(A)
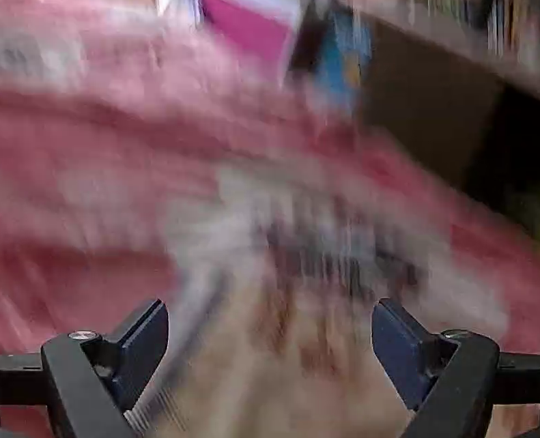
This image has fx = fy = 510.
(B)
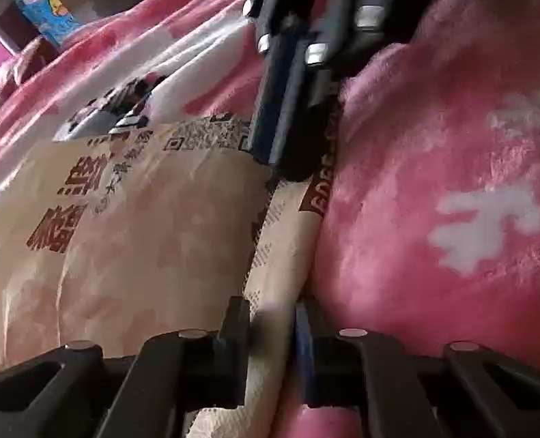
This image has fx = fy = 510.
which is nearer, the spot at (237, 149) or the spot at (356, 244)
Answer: spot at (356, 244)
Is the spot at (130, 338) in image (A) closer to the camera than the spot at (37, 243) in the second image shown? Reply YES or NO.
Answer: YES.
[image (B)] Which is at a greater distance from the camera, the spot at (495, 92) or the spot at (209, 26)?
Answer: spot at (209, 26)
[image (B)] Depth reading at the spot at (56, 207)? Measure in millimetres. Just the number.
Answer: 232
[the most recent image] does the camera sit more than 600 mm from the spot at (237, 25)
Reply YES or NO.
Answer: NO.
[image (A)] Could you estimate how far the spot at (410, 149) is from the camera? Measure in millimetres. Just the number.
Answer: 1125
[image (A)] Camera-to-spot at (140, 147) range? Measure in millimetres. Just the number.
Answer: 369
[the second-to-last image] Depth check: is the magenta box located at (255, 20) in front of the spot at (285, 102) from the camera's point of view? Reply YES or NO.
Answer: NO.
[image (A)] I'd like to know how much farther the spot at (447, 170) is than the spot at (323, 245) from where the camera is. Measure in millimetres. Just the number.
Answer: 704
